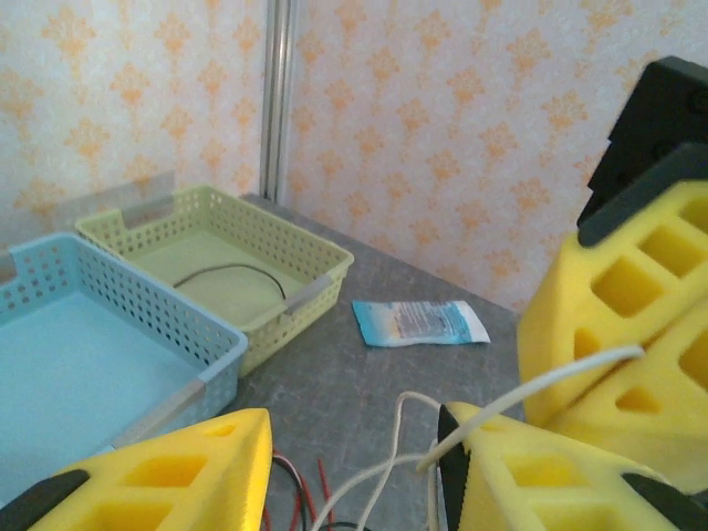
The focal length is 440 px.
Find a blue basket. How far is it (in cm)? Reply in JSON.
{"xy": [114, 364], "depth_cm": 45.9}
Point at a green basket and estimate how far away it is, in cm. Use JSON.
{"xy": [178, 235], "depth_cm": 66.9}
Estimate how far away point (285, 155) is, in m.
0.865
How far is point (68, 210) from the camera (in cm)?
57.9
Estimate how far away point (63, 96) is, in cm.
52.0
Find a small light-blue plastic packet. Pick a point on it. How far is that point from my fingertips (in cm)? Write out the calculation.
Where the fingertips would meet: at (354, 427), depth ≈ 9.4 cm
Small light-blue plastic packet: at (387, 323), depth ≈ 58.4 cm
Forward = object depth − fingertip depth = 58.4 − 9.4 = 49.0 cm
Right of the fingertips ≈ 5.1 cm
Down from the fingertips ≈ 4.2 cm
Total distance = √(forward² + right² + down²) = √(49.0² + 5.1² + 4.2²) = 49.4 cm
